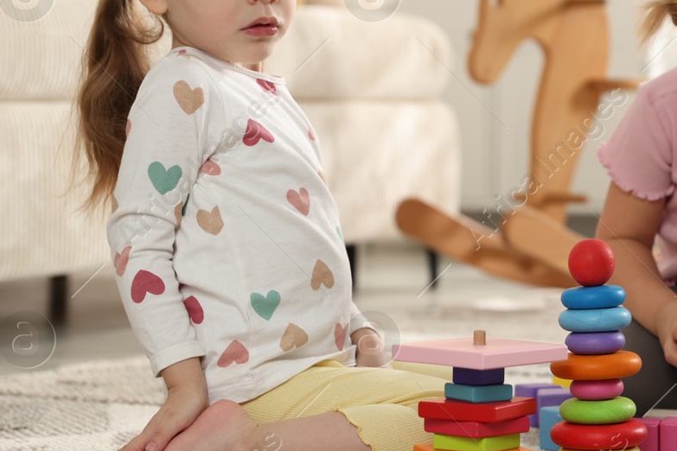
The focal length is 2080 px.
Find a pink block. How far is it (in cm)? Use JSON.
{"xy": [480, 353], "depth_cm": 181.6}
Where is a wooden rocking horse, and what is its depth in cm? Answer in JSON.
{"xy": [559, 111], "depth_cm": 331.0}
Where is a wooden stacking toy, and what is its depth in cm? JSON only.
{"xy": [600, 390], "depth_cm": 188.2}
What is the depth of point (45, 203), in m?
2.765
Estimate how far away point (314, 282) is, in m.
1.969
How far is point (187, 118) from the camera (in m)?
1.926
